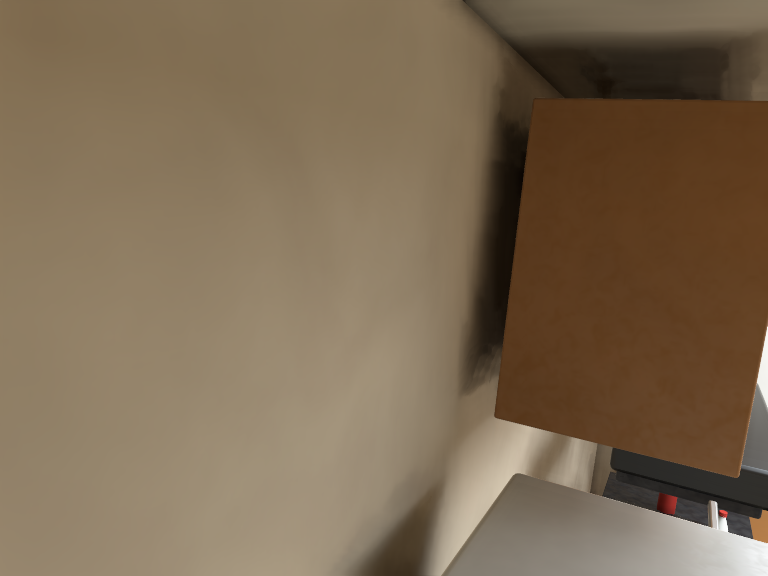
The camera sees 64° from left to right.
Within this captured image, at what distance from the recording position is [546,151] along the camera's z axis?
117.5 cm

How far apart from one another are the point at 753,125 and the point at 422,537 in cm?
97.5

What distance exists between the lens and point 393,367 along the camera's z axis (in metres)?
0.989

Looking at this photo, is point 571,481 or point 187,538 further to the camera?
point 571,481

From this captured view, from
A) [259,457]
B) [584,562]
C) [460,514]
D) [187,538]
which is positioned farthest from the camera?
[460,514]

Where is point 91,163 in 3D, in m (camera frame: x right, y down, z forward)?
(-0.214, -0.091, 0.446)

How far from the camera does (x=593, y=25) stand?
1089mm

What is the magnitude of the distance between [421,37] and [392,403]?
22.48 inches

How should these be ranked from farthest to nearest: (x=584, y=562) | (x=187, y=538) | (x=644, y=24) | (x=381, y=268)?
(x=644, y=24), (x=584, y=562), (x=381, y=268), (x=187, y=538)

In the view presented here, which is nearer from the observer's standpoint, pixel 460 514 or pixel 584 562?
pixel 584 562

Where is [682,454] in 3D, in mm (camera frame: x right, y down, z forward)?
(546, 304, 1117)

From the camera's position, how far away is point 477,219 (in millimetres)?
1259

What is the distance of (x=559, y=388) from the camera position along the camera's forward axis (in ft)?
3.961

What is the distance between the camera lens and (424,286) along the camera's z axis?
1056 millimetres

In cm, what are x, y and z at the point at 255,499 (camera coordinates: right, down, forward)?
(-14.6, 24.1, 69.7)

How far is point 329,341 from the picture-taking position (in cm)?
79.3

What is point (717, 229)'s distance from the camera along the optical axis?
1.058 m

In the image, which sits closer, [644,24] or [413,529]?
[644,24]

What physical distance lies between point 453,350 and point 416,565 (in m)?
0.442

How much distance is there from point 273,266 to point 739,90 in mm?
1384

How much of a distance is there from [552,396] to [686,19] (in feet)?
2.330

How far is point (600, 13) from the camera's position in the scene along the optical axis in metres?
1.020

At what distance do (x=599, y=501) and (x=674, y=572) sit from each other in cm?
22.0
